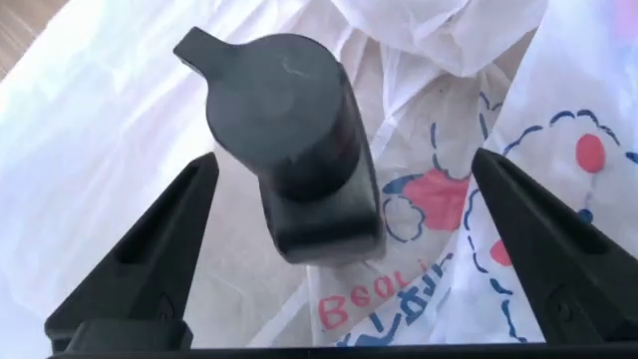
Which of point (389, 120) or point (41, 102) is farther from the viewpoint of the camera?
point (41, 102)

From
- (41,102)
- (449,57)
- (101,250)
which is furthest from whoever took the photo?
(41,102)

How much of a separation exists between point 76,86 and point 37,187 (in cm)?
9.0

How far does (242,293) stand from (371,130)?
0.391 feet

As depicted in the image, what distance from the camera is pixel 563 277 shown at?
0.261 ft

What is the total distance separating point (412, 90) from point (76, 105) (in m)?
0.268

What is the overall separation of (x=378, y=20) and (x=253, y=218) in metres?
0.133

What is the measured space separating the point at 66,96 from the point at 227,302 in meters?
0.236

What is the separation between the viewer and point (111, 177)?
0.235 meters

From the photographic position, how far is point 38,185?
0.828ft

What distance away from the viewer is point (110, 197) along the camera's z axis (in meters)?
0.231

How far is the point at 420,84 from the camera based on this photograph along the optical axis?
18.2 centimetres

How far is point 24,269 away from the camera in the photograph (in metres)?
0.227

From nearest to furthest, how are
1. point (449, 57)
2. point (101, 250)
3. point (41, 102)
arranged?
point (449, 57), point (101, 250), point (41, 102)

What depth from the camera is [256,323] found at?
0.570 ft

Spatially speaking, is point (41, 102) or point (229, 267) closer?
point (229, 267)

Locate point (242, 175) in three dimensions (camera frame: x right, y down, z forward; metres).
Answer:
(-0.046, -0.001, 0.199)

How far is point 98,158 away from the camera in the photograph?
0.801ft

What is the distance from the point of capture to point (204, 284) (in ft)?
0.621

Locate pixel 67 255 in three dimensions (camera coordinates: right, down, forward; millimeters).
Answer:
(-174, 55, 223)

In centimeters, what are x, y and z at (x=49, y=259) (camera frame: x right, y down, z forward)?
(-18.8, 5.8, 22.5)

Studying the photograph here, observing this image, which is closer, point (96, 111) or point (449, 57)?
point (449, 57)

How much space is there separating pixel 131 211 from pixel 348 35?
186mm
